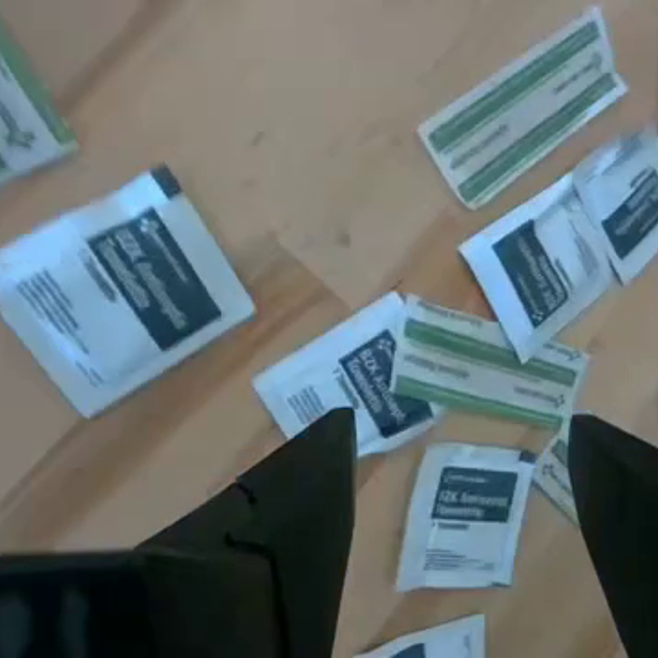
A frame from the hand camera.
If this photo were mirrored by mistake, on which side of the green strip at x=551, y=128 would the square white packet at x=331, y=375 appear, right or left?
right
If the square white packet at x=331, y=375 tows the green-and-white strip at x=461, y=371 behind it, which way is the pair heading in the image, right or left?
left
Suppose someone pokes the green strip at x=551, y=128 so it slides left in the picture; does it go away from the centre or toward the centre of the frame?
toward the centre
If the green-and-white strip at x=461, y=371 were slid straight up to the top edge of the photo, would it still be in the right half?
yes
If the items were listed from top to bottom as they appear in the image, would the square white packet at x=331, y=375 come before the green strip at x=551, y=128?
no
